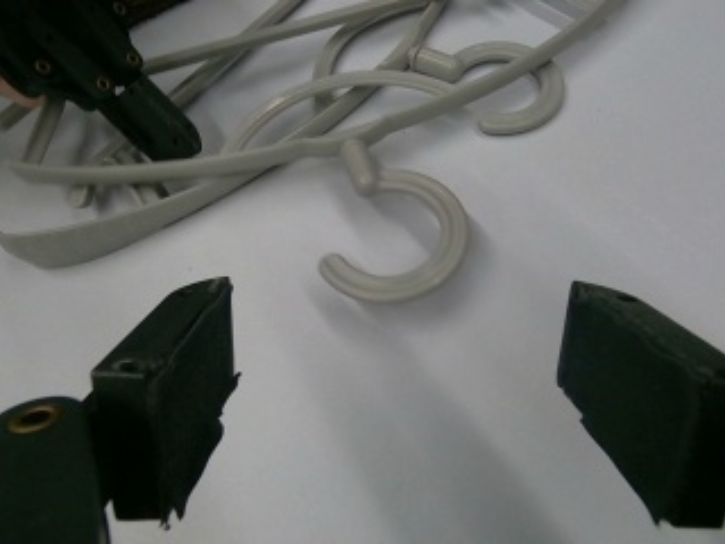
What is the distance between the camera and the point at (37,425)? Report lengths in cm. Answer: About 6.4 centimetres
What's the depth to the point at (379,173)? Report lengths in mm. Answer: About 234 millimetres
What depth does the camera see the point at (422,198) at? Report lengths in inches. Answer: About 8.9 inches
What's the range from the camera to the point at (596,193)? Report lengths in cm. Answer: About 22.4 centimetres
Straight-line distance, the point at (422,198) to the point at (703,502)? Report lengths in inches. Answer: About 6.7 inches
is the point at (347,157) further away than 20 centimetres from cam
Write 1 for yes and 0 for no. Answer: 1
